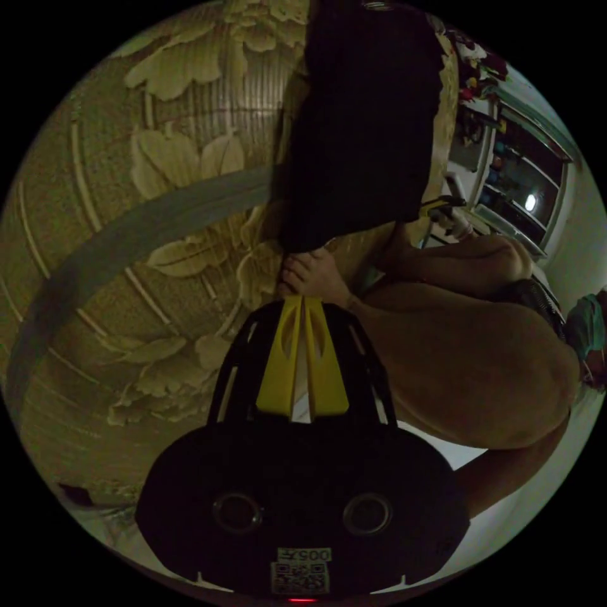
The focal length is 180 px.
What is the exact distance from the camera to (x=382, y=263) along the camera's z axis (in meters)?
0.542

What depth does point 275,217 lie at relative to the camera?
0.179 metres

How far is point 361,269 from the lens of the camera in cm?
47.5

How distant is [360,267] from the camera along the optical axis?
0.457m

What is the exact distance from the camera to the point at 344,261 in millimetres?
364

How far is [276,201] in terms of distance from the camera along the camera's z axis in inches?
6.45
